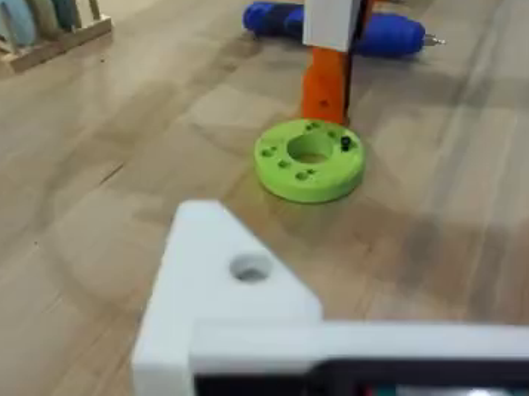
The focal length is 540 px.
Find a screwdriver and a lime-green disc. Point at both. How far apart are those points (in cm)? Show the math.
Screwdriver: pixel (394, 39), depth: about 57.6 cm
Lime-green disc: pixel (310, 152), depth: about 45.0 cm
Offset in the image plane: about 14.6 cm
Depth offset = 57.6 - 45.0 = 12.6 cm
Distance = sqrt(offset in the image plane^2 + depth offset^2) = sqrt(14.6^2 + 12.6^2) = 19.3 cm
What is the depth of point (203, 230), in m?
0.144
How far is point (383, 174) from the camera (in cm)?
44.2
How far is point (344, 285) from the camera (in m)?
0.350
